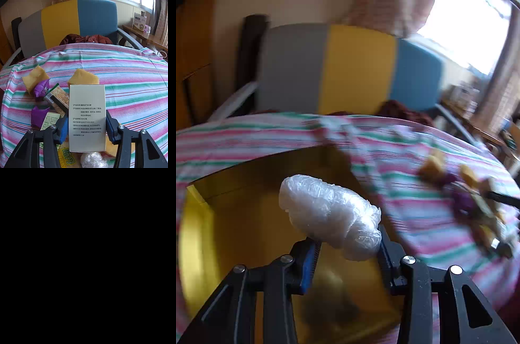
For this photo, is the snack bar @ x=57, y=97 or the green carton @ x=50, y=121 closer to the camera?
green carton
For this photo, is the yellow packet @ x=68, y=156 or the chair @ x=75, y=23 closer to the camera?
yellow packet
For this photo, is the purple packet @ x=41, y=89 or the tall white box @ x=87, y=117 closer to the camera?
tall white box
For this photo, is the spot at x=124, y=34 or the spot at x=109, y=37 closer to the camera?
spot at x=124, y=34
For this photo, is the spot at x=115, y=49 or the spot at x=147, y=73 closer to the camera?
spot at x=147, y=73
For this photo, is the spot at x=112, y=38 or the spot at x=30, y=80 closer to the camera?
spot at x=30, y=80
Can you measure the green carton @ x=50, y=121 to the yellow packet @ x=68, y=156 (m)? Digits only.
0.074
